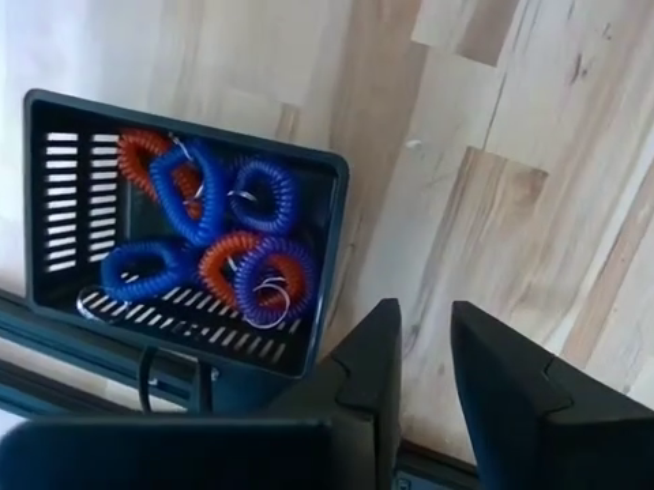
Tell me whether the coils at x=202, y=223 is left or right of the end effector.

left

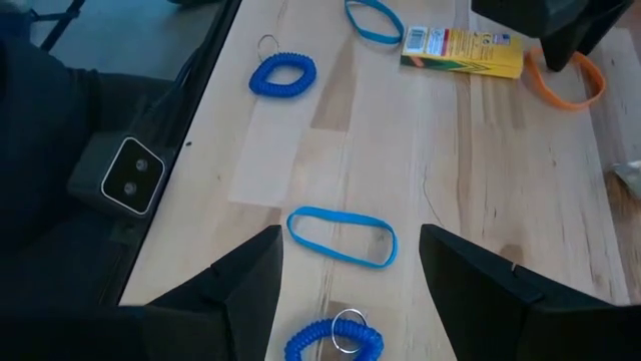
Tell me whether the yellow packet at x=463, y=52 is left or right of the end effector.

right

